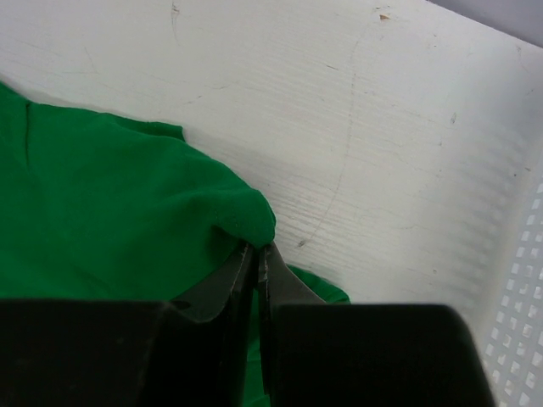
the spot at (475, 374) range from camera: 0.031 meters.
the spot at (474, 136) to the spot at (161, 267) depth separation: 0.053 meters.
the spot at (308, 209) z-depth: 0.213 meters.
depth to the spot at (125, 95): 0.203 meters.
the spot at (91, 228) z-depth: 0.174 meters.
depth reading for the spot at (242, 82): 0.209 meters.
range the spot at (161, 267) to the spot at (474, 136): 0.215 meters.
